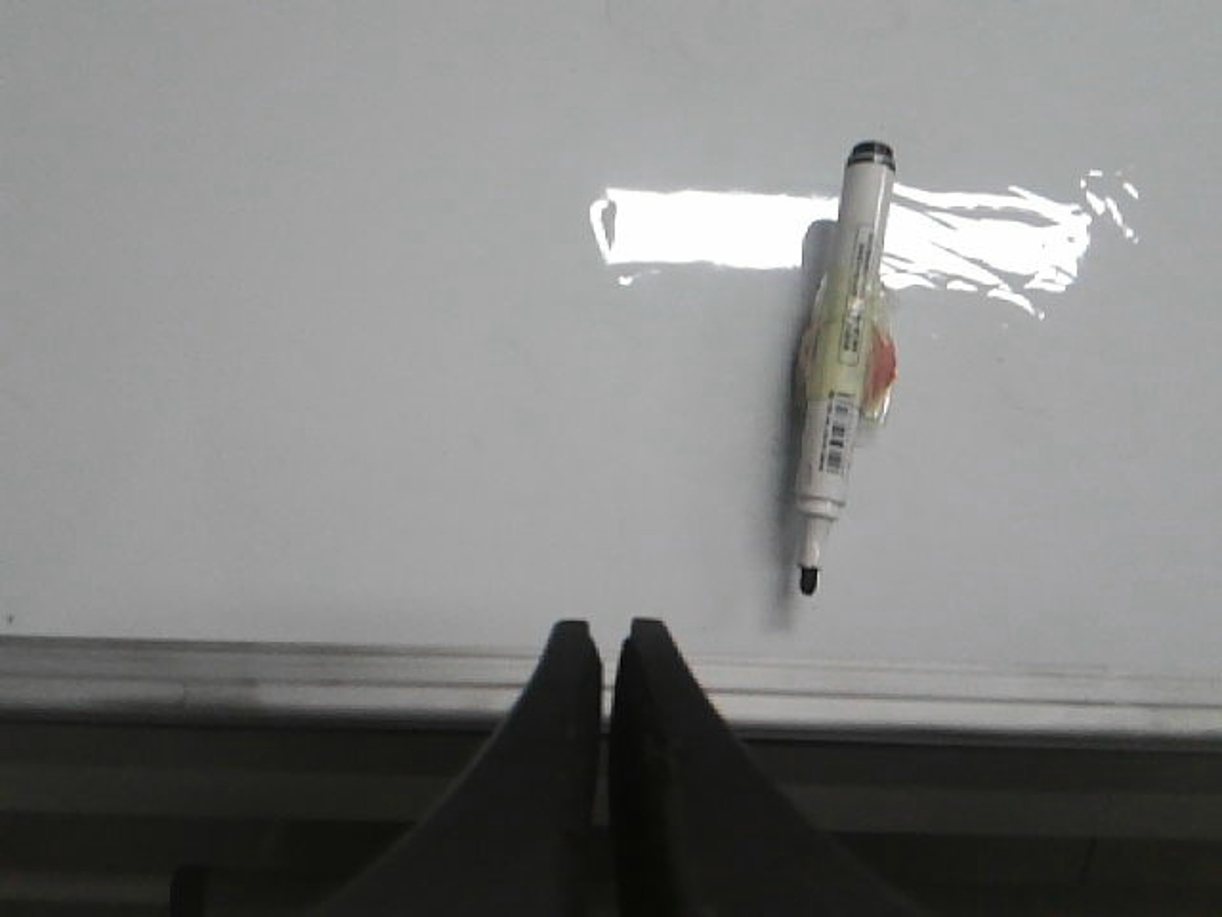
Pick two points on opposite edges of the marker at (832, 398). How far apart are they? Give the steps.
Physical span ≈ 14.0 cm
Edge pixels: (807, 593), (865, 142)
Span in the image = √((865 − 807)² + (593 − 142)²) = 455 px
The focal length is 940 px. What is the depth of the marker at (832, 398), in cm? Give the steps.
Depth = focal length × physical span / span in the image = 940 × 14.0 / 455 = 28.9 cm
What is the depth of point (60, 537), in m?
0.27
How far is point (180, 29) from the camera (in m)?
0.31
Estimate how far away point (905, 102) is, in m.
0.33
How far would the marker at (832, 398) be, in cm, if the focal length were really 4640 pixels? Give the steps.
Depth = focal length × physical span / span in the image = 4640 × 14.0 / 455 = 142.8 cm
